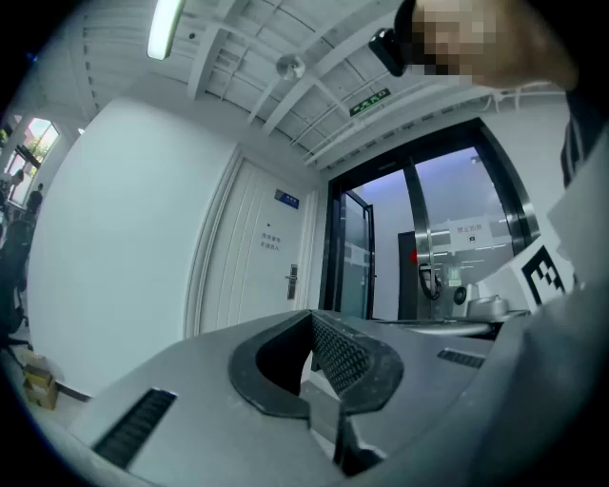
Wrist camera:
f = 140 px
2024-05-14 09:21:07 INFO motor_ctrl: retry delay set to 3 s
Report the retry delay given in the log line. The retry delay is 3 s.
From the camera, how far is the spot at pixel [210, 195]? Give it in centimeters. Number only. 92
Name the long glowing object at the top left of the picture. It is a ceiling light.
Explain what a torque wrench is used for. A torque wrench is used to tighten bolts or nuts to a specific torque.
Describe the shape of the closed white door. The white door is a tall rectangle, slightly distorted by the wide lens.
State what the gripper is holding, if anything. Nothing that can be seen.
